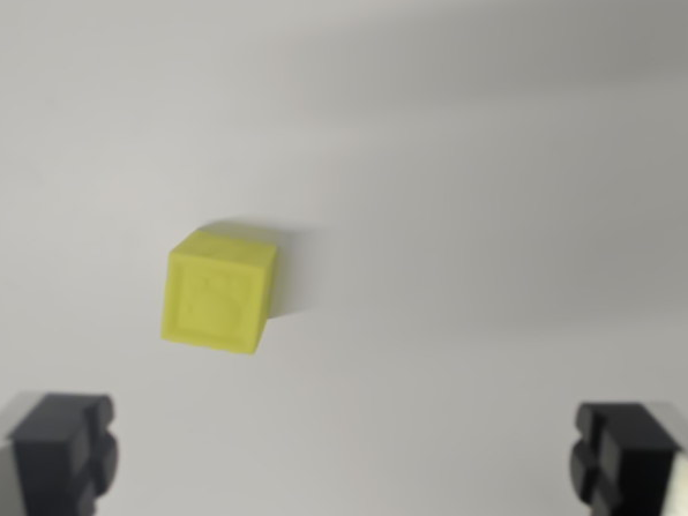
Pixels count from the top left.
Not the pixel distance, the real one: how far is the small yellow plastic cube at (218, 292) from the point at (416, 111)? 157 millimetres
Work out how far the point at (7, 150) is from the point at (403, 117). 243 millimetres
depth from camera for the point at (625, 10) 329 millimetres
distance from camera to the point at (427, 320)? 385 millimetres
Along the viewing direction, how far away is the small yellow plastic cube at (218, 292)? 332 millimetres
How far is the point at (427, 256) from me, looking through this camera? 373 millimetres
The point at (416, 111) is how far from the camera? 348 millimetres
